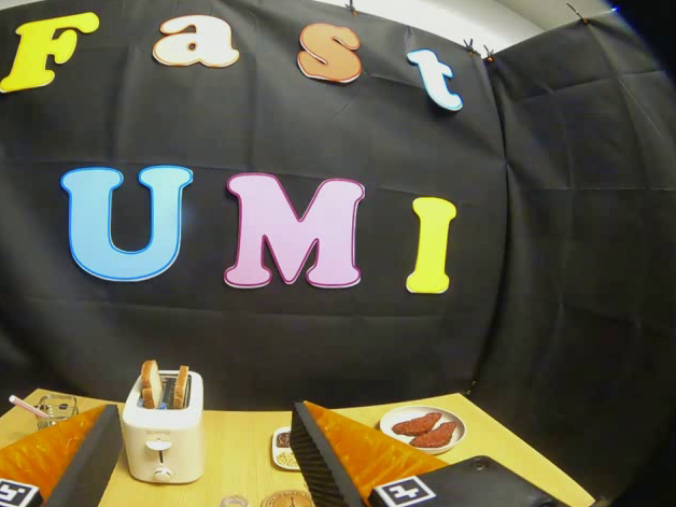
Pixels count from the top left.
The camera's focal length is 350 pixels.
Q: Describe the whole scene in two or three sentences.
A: A light wooden table holds a white toaster with bread in it, a clear glass container at the left and a plate with two reddish-brown pieces of food at the right. Behind it hangs a black curtain with colourful letters spelling "Fast UMI". Two orange and black gripper fingers reach in from the bottom of the view.
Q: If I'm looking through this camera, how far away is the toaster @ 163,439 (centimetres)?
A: 38.3 centimetres
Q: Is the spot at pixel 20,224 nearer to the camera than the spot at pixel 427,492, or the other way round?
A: the spot at pixel 427,492
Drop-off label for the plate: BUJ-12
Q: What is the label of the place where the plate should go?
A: BUJ-12
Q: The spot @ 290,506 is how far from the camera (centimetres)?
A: 40.7 centimetres
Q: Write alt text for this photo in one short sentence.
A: A gripper faces a table with a white toaster and a plate of food in front of a black curtain with colourful letters.
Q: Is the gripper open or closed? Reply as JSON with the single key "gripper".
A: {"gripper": "open"}
